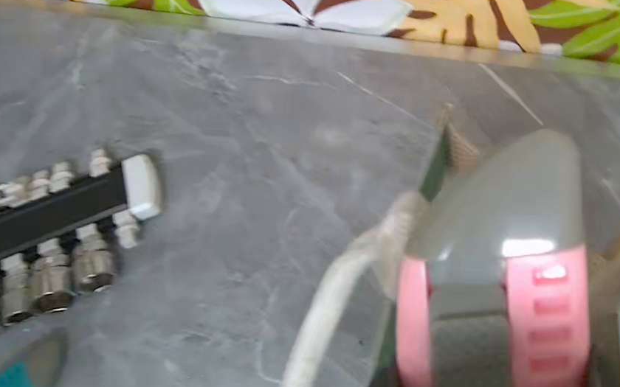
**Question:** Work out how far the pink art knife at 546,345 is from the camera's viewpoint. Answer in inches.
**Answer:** I'd estimate 3.2 inches.

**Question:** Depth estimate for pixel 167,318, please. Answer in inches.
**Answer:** It's 17.1 inches away.

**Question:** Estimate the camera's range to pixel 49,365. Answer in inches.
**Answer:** Maybe 16.7 inches.

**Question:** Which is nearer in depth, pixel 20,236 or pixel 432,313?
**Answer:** That's pixel 432,313.

